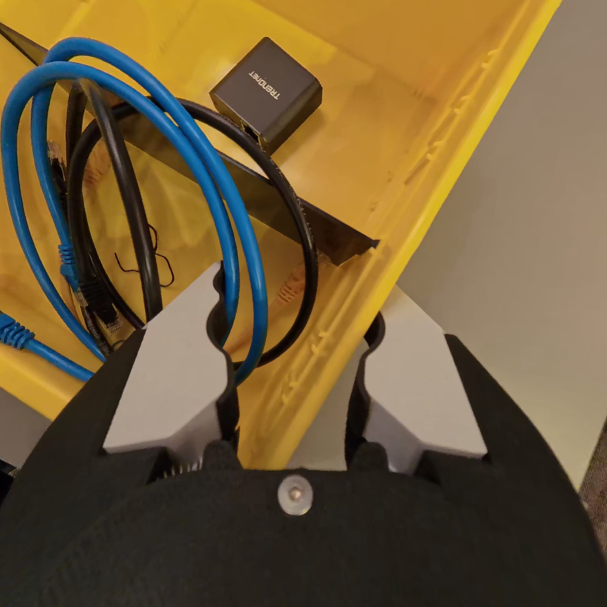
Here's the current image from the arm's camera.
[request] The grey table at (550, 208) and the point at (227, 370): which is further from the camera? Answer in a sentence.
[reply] The farther one is the grey table at (550, 208).
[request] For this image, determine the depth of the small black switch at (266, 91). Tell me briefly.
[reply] Looks like 17.6cm.
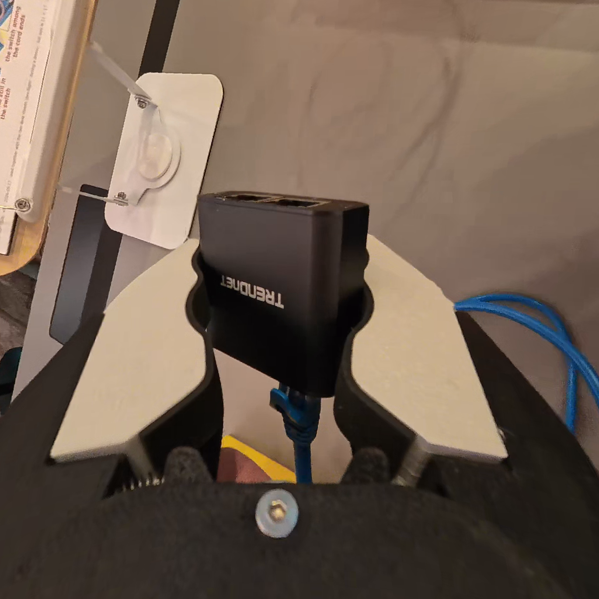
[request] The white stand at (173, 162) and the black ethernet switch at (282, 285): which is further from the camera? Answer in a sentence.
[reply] The farther one is the white stand.
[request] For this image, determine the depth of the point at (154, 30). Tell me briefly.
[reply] Looks like 45.4cm.
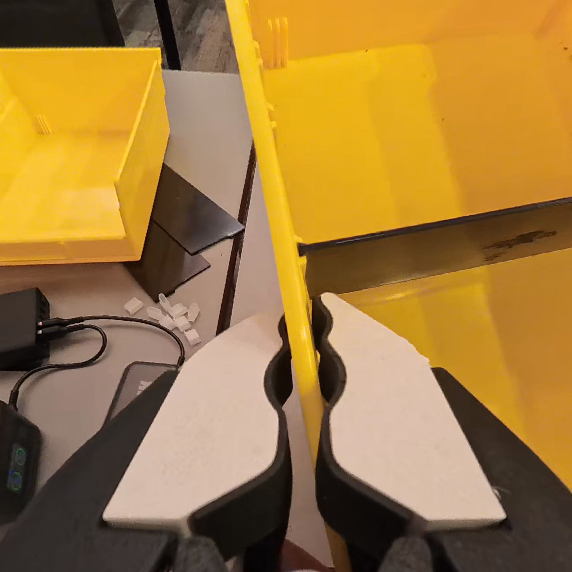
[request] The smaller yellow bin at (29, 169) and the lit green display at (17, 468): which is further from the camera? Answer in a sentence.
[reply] The farther one is the smaller yellow bin.
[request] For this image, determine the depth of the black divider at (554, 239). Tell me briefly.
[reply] Looks like 17.9cm.
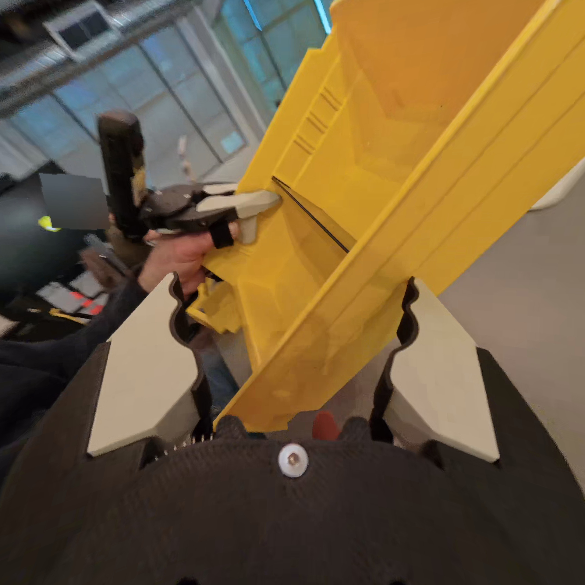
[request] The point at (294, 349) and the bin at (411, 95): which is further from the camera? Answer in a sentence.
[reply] The farther one is the bin at (411, 95).
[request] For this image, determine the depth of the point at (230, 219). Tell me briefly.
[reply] Looks like 26.3cm.
